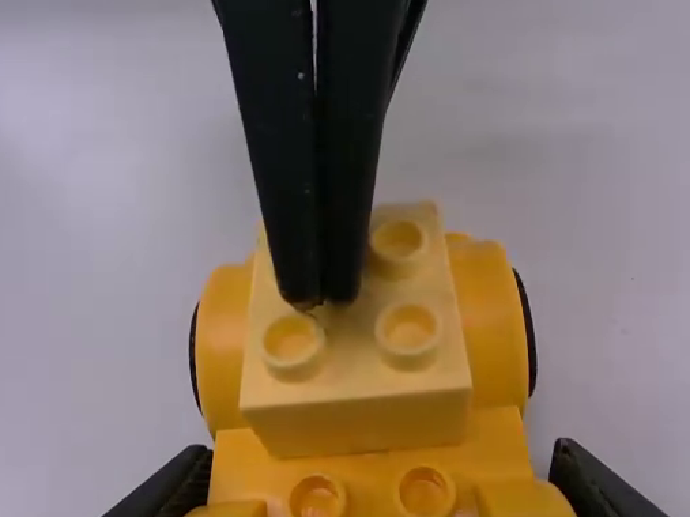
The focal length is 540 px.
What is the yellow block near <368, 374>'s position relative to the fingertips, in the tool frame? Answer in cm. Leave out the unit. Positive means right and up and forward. 0, 3, -1
